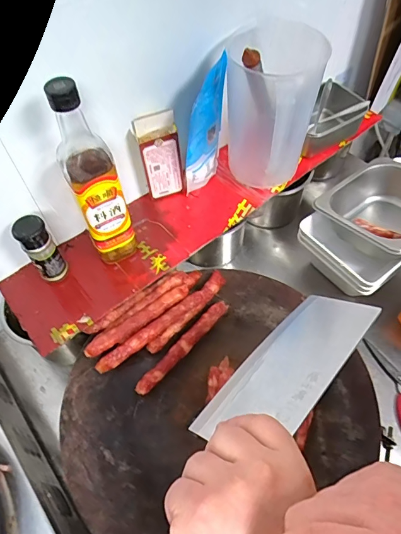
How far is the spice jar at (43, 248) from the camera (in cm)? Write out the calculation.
Edges: (20, 217), (63, 277)
True size ≈ 9.9 cm
Apparent size = √((63 − 20)² + (277 − 217)²) = 74 px
Focal length ≈ 410 px
Depth = focal length × true size / apparent size = 410 × 9.9 / 74 = 54.9 cm
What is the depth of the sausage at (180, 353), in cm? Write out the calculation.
Edges: (225, 302), (137, 394)
True size ≈ 16.5 cm
Apparent size = √((225 − 137)² + (394 − 302)²) = 127 px
Depth = focal length × true size / apparent size = 410 × 16.5 / 127 = 53.3 cm
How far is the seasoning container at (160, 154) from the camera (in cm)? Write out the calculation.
Edges: (150, 113), (171, 194)
True size ≈ 12.7 cm
Apparent size = √((171 − 150)² + (194 − 113)²) = 84 px
Depth = focal length × true size / apparent size = 410 × 12.7 / 84 = 62.0 cm
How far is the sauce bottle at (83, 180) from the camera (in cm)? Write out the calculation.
Edges: (50, 80), (127, 256)
True size ≈ 23.9 cm
Apparent size = √((127 − 50)² + (256 − 80)²) = 192 px
Depth = focal length × true size / apparent size = 410 × 23.9 / 192 = 51.0 cm
